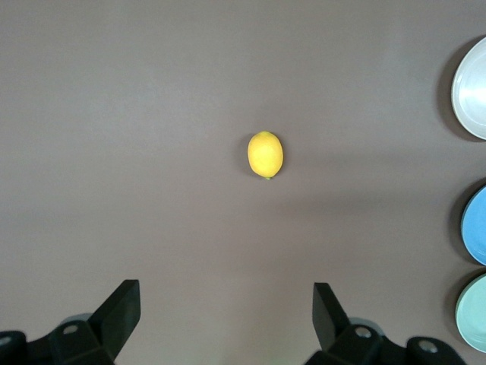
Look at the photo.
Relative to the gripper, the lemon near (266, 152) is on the right.
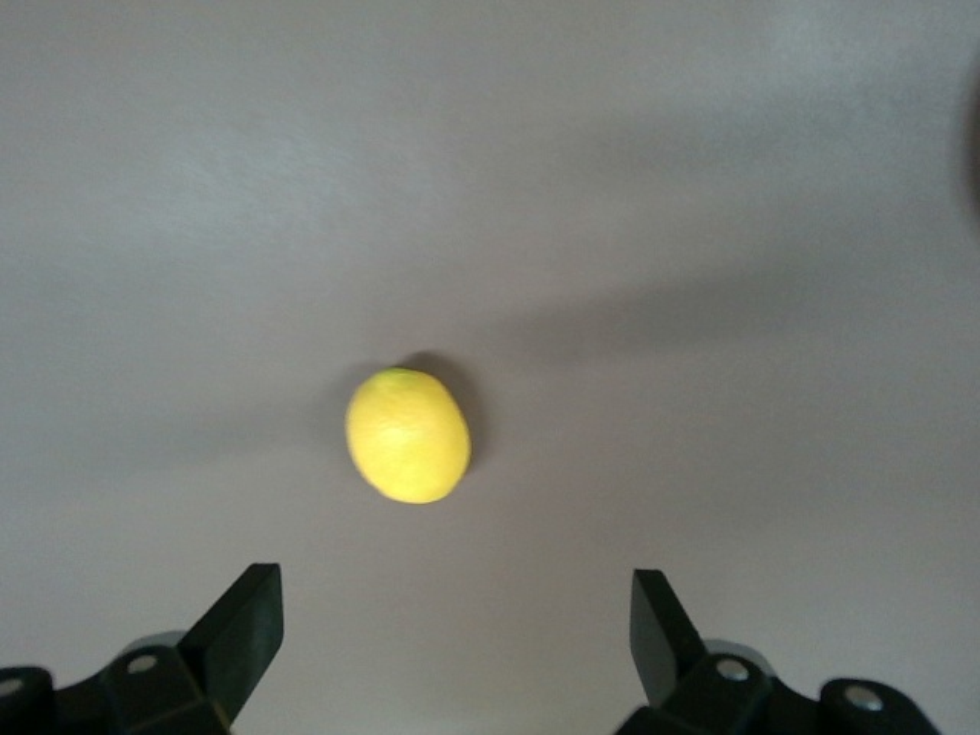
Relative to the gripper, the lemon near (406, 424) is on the left.
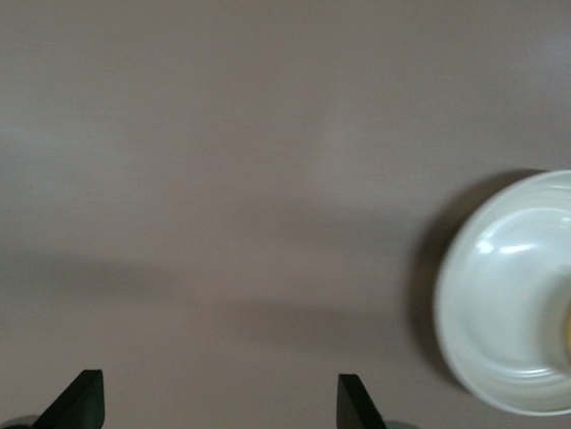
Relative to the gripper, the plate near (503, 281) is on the right.
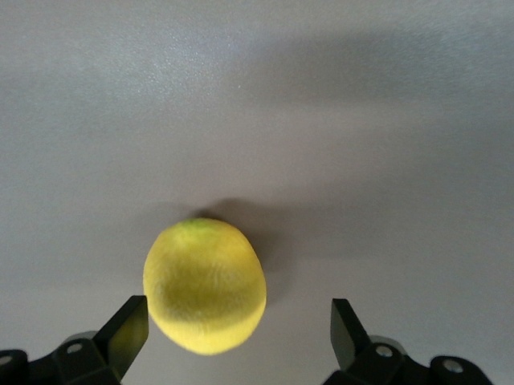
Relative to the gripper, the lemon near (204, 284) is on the left.
